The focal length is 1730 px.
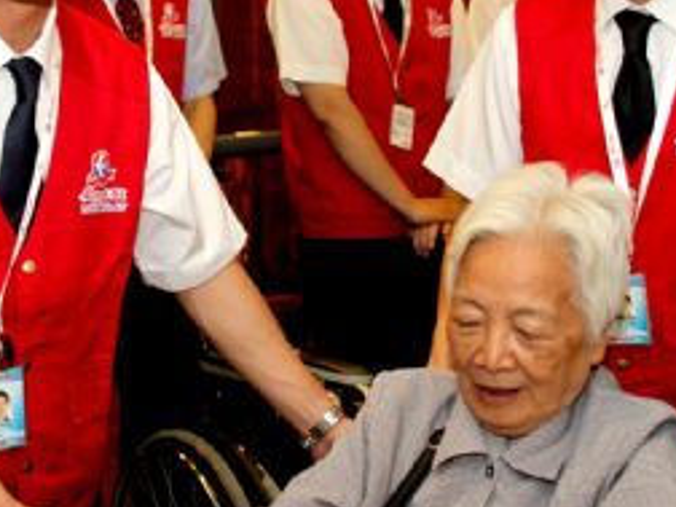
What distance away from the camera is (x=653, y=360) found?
8.01 feet

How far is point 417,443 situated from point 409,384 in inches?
3.0

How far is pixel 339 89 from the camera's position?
3.78 metres

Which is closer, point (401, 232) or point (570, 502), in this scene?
point (570, 502)

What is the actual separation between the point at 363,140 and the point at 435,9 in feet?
1.49

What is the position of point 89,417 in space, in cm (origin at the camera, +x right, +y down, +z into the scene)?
(-29, 19, 201)

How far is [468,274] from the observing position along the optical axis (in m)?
1.97

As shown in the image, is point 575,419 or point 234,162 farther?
point 234,162

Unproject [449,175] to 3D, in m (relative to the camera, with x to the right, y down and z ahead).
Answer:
(0.16, -0.11, 2.57)

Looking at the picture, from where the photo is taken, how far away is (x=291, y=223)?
4867 millimetres

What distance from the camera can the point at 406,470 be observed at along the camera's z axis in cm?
203

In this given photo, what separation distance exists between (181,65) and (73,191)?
178cm

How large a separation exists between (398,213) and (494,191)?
175cm

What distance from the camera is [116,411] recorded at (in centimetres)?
348

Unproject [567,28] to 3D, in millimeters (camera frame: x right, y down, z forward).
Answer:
(330, -325, 2506)

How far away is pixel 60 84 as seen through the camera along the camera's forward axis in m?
1.97

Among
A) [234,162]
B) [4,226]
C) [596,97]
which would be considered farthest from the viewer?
[234,162]

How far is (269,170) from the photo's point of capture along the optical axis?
4.93 metres

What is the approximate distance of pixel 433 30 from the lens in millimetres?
3982

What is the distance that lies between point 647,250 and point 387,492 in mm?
628

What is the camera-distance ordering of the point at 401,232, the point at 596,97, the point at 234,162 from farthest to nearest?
the point at 234,162 → the point at 401,232 → the point at 596,97

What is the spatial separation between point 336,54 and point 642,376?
1554 mm
